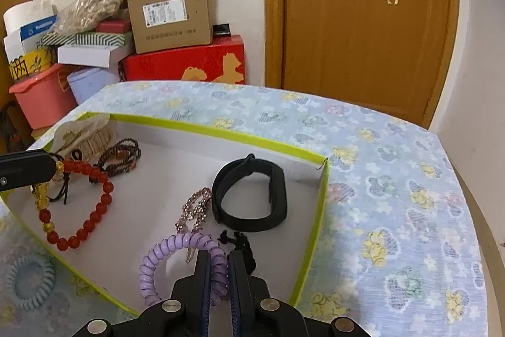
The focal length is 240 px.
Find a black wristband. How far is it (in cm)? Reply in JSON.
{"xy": [239, 169], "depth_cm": 18.8}
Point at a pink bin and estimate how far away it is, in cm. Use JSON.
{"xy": [45, 97], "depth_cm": 62.1}
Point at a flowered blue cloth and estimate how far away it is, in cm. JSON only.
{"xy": [396, 260], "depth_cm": 13.8}
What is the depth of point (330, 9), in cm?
58.1
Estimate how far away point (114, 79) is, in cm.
66.4
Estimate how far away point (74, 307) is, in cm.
13.4
